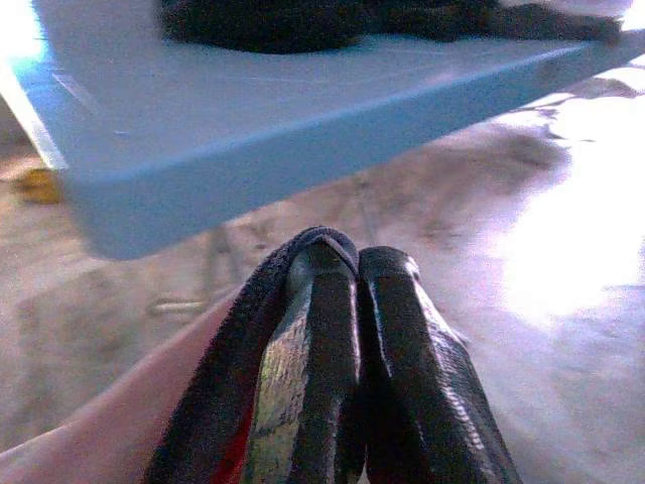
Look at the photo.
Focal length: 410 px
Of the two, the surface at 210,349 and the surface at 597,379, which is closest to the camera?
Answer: The surface at 210,349
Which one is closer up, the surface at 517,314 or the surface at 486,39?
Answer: The surface at 486,39
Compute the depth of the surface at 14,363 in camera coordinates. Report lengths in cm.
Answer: 85.9 cm
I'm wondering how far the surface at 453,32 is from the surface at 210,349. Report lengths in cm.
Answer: 38.9 cm
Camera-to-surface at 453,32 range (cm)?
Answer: 37.0 cm
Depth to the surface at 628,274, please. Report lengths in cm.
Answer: 110.2 cm
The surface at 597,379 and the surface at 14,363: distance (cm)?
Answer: 123.6 cm
